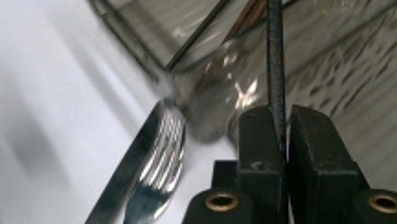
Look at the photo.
Q: How far is the steel fork at (x=155, y=171) from where the picture was taken, in metres?
A: 0.244 metres
Q: camera-to-surface at (x=39, y=6) minus camera-to-white desk at (x=17, y=127), in metres?
A: 0.065 metres
Q: Which is closer: the surface at (x=158, y=189), the surface at (x=10, y=15)?
A: the surface at (x=158, y=189)
Q: Guess how far the surface at (x=392, y=208) is from the lens. (in metres)
A: 0.065 metres
Q: Depth estimate for the surface at (x=0, y=140), please. (in metres)
A: 0.284 metres
Q: Please tell me the depth of the surface at (x=164, y=182) as seen from the camera. (in metres)
A: 0.239 metres
Q: is the surface at (x=87, y=121) closer than 0.5 metres to the camera
A: yep
